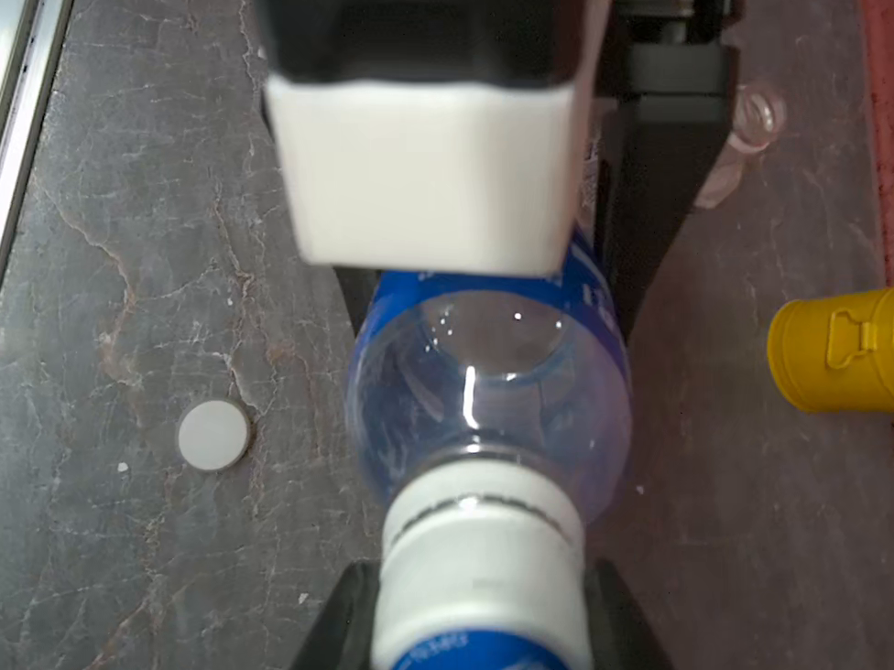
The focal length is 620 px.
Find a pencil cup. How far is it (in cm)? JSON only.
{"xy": [832, 340], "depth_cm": 47.3}
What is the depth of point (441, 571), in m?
0.08
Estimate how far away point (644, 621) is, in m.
0.08
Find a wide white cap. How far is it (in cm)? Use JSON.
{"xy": [478, 630], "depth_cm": 7.1}
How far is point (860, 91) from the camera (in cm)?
65.2
